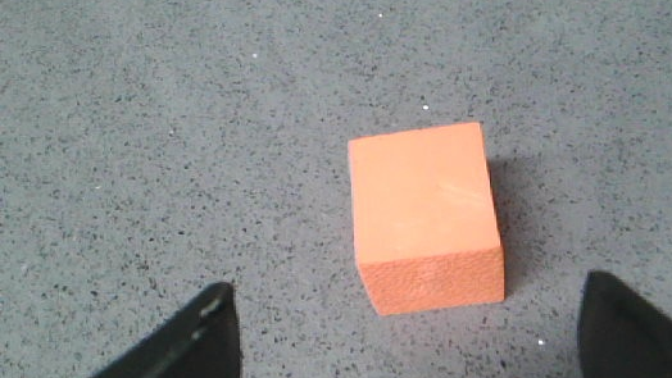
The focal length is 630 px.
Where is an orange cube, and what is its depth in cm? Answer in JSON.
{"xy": [426, 231], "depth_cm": 24.6}
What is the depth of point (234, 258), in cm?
32.5
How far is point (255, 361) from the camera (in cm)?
29.2
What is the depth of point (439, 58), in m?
0.390
